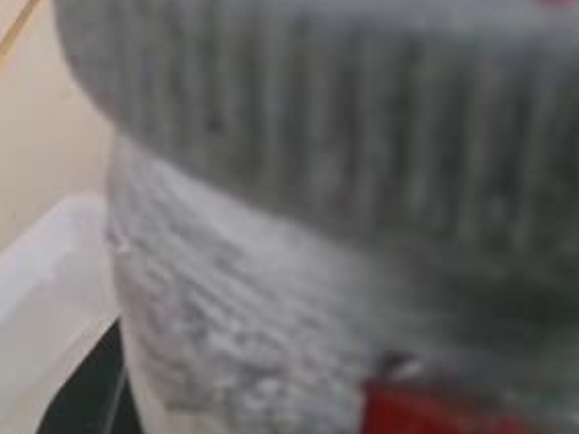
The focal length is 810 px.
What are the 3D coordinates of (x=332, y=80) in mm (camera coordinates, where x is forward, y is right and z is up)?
(48, 3, 8)

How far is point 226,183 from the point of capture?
56mm

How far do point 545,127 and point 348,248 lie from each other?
1.6 centimetres

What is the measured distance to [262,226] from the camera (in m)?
0.06

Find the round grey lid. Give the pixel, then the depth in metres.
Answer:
(510, 44), 0.044 metres

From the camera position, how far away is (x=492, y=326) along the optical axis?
54mm

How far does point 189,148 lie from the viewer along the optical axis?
0.06m

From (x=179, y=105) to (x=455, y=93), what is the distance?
0.73 inches

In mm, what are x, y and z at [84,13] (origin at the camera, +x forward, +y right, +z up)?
(56, -14, 14)

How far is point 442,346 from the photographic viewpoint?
0.06 meters

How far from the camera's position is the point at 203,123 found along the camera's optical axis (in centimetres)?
5.4

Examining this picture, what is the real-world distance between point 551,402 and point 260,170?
26 millimetres

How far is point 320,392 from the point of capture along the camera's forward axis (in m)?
0.06

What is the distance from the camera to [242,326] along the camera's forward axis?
2.40 inches

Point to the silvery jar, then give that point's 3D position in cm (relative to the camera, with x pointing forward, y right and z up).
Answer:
(532, 412), at (5.6, 1.7, -1.4)
